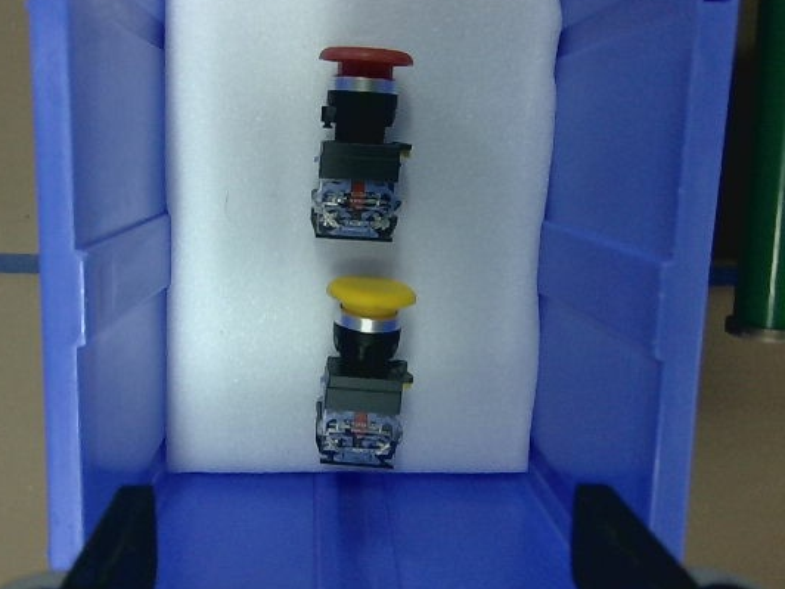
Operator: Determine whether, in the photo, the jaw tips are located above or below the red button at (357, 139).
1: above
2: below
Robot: 2
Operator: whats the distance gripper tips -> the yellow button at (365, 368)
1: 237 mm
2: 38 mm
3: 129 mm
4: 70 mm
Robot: 3
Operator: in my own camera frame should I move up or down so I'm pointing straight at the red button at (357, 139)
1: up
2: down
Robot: 1
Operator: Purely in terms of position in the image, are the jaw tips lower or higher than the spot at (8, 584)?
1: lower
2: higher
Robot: 2
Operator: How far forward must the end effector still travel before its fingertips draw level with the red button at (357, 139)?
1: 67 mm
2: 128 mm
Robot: 2
